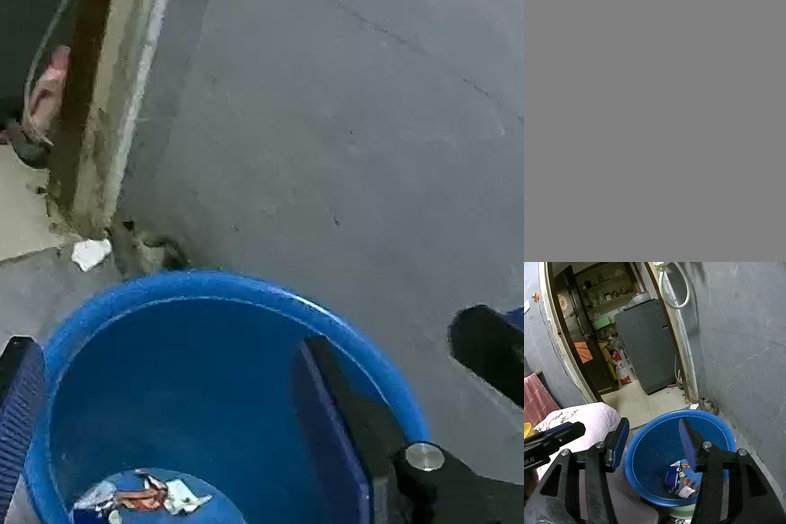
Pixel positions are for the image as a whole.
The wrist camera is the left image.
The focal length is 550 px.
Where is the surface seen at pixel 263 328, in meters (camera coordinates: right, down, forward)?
(0.002, 0.053, 0.435)

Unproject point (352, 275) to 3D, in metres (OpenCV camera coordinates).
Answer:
(0.127, 0.019, 0.764)

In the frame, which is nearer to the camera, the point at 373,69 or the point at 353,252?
the point at 373,69

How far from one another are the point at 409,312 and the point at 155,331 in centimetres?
41.1

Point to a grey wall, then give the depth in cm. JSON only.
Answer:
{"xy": [517, 9], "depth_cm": 50.5}

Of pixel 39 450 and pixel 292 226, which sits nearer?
pixel 39 450

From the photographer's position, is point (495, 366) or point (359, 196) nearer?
point (495, 366)

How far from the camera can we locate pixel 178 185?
97.2 cm

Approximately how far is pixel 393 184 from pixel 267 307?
12.98 inches

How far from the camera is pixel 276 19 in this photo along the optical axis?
2.379ft

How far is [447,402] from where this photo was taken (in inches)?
27.76

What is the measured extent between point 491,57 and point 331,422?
0.567 m

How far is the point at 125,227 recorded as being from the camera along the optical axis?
1.018 meters

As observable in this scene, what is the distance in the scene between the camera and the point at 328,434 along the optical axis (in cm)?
10.1

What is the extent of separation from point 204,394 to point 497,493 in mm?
421

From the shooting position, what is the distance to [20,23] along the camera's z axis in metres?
0.966

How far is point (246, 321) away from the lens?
16.99 inches

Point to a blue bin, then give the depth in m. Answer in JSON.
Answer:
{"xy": [204, 286], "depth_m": 0.411}

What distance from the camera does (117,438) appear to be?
49.6 cm
